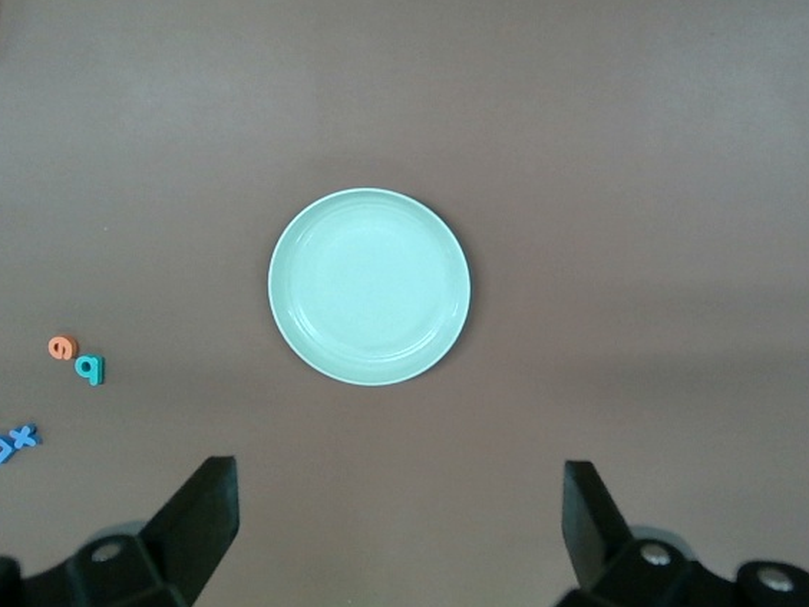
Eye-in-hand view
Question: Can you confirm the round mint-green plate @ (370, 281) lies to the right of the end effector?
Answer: Nope

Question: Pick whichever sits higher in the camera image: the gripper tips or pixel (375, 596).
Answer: The gripper tips

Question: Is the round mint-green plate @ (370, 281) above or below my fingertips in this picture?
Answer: Above

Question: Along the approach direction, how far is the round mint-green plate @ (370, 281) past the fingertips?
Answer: 40.0 cm

